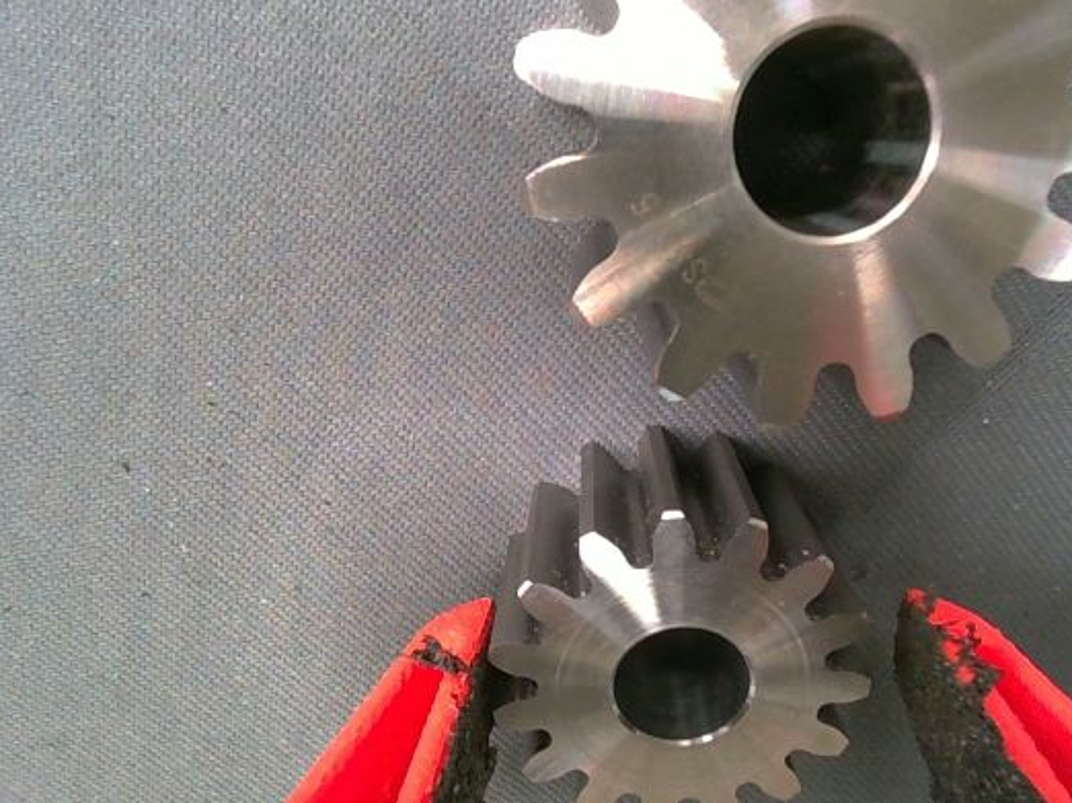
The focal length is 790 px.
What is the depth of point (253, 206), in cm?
8.8
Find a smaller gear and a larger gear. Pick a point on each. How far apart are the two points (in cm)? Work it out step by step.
Smaller gear: at (668, 561), depth ≈ 7.8 cm
Larger gear: at (840, 124), depth ≈ 8.1 cm
Offset across the image ≈ 4.8 cm
Depth offset = 8.1 − 7.8 = 0.3 cm
Total distance = √(offset across the image² + depth offset²) = √(4.8² + 0.3²) = 4.8 cm
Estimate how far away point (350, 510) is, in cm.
10.2
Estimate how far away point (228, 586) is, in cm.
10.4
